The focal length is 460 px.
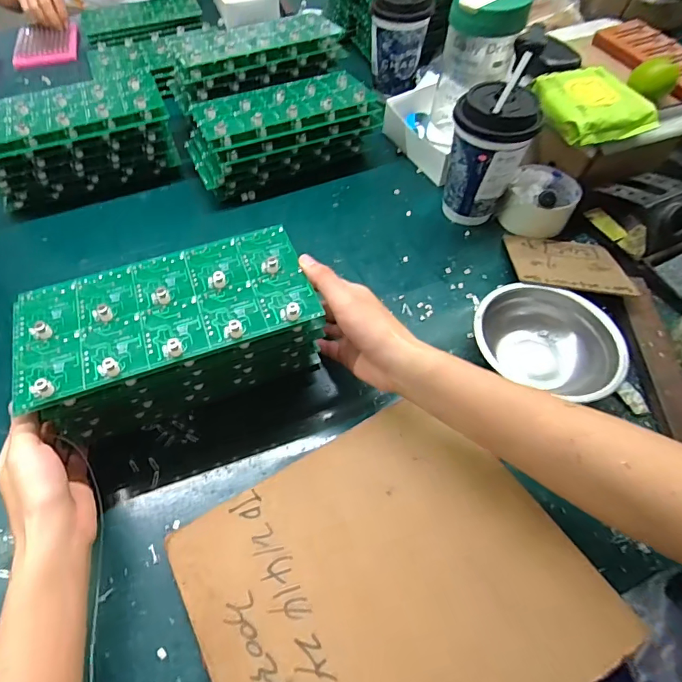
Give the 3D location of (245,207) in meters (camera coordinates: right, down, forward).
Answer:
(-0.131, -0.182, 0.595)

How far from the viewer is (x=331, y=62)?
0.66m

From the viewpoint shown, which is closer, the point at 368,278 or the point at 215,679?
the point at 215,679

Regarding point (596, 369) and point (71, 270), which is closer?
point (596, 369)

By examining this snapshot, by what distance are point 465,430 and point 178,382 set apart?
9.10 inches

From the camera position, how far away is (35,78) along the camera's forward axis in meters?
0.78

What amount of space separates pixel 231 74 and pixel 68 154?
243 mm

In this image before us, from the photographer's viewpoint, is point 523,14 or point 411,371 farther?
point 523,14

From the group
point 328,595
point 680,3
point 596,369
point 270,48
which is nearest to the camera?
point 328,595

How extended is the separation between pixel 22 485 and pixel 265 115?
1.549 feet

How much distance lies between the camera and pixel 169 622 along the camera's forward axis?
1.116 feet

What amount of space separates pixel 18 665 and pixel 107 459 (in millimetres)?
172

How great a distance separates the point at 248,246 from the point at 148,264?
0.09 meters

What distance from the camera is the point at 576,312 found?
1.531ft

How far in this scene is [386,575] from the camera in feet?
1.15

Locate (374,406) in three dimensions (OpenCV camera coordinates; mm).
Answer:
(29, 59, 444)

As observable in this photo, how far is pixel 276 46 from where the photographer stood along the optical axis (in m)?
0.59

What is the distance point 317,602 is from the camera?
1.111 ft

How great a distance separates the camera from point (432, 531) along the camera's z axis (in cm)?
36.9

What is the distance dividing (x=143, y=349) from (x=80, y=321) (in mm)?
61

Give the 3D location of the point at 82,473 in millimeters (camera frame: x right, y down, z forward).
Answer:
(-219, 111, 379)

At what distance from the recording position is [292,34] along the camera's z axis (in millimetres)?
608

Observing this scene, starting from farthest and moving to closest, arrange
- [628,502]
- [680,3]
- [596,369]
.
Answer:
[680,3]
[596,369]
[628,502]
